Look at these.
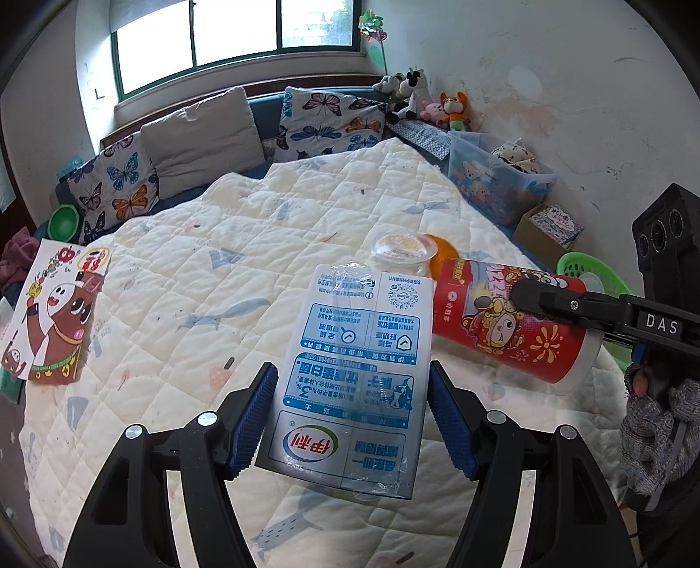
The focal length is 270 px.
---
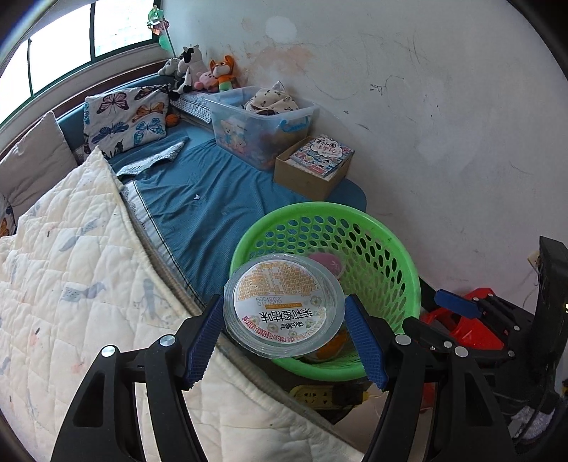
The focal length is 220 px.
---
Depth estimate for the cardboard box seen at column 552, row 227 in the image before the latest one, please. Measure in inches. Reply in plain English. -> From the look of it, the cardboard box seen at column 552, row 227 in the image before the latest one is 30.5 inches from the camera.
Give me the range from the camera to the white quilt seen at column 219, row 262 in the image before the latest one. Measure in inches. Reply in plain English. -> The estimated depth of the white quilt seen at column 219, row 262 in the image before the latest one from the camera is 11.8 inches.
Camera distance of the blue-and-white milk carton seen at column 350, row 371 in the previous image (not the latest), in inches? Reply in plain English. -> From the lens, the blue-and-white milk carton seen at column 350, row 371 in the previous image (not the latest) is about 4.1 inches away.
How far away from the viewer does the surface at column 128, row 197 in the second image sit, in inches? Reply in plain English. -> The camera's distance to the surface at column 128, row 197 in the second image comes out to 27.5 inches.
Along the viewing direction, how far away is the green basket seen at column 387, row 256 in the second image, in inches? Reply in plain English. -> The green basket seen at column 387, row 256 in the second image has a depth from the camera of 13.3 inches.
